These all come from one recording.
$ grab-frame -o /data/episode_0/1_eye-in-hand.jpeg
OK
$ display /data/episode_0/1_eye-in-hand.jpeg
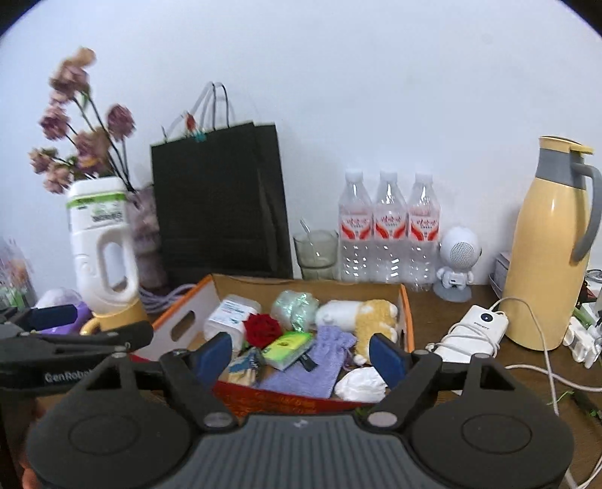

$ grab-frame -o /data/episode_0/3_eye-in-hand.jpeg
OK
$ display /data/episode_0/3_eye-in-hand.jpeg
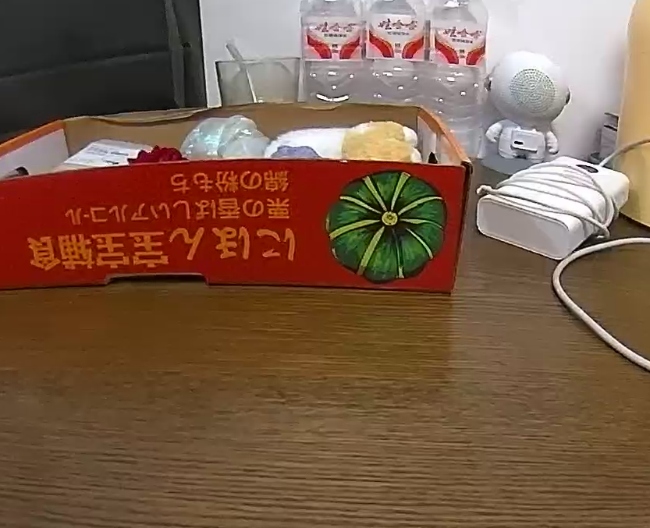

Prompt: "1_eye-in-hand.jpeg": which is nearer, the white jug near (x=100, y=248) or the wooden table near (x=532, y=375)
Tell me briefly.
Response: The wooden table is the nearer one.

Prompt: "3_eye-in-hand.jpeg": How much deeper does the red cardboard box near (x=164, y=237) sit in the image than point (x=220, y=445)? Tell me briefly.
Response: Roughly 10.5 centimeters farther from the camera.

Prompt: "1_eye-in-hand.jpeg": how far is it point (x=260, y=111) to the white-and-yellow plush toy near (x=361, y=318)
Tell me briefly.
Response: I get 42.8 centimeters.

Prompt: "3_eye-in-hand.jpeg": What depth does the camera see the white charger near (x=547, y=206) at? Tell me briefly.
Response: Maybe 36.4 centimeters.

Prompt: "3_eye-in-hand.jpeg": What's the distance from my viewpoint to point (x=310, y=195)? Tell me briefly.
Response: I'd say 28.6 centimeters.

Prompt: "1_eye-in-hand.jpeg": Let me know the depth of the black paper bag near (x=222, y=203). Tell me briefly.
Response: Its depth is about 46.8 centimeters.

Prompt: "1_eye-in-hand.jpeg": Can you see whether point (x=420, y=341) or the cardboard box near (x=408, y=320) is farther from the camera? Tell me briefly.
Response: Point (x=420, y=341) is the more distant one.

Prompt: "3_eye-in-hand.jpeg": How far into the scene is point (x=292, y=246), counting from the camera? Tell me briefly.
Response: I'd say 29.8 centimeters.

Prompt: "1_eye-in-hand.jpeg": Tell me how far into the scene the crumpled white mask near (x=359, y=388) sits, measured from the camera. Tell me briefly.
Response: Looks like 28.4 centimeters.

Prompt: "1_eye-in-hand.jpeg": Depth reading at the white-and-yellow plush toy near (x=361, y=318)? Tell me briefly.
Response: The white-and-yellow plush toy near (x=361, y=318) sits about 36.7 centimeters away.

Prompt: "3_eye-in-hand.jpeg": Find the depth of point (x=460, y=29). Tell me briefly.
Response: It's 54.1 centimeters away.

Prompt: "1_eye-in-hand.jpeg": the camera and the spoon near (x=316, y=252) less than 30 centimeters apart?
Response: No.

